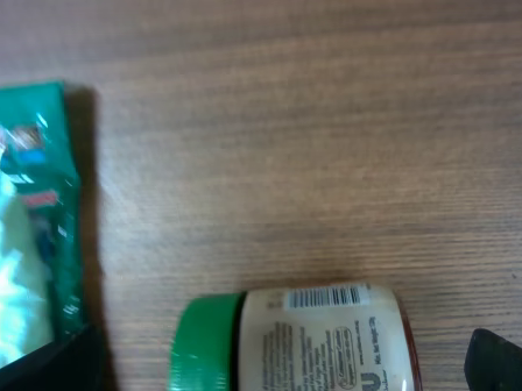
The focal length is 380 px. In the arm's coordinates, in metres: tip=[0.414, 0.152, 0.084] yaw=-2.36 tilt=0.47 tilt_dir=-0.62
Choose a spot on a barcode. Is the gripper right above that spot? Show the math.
Barcode: at (340, 296)
Where the gripper would land: (293, 310)
Gap right in the image ≈ 0.017 m
Gap up in the image ≈ 0.004 m
Image right, in the arm's axes = (cos(yaw), sin(yaw)) = (cos(-2.36), sin(-2.36)) = (-0.710, -0.704)
Image up, in the arm's axes = (-sin(yaw), cos(yaw)) = (0.704, -0.710)
Move = gap right × image right + gap up × image up = 0.017 × (-0.710, -0.704) + 0.004 × (0.704, -0.710) = (-0.009, -0.015) m
New position = tip + move = (0.414, 0.152) + (-0.009, -0.015) = (0.405, 0.137) m
Distance to move = √((-0.009)² + (-0.015)²) = 0.017 m
Lined up (within 0.02 m)? 0.017 < 0.02, so yes
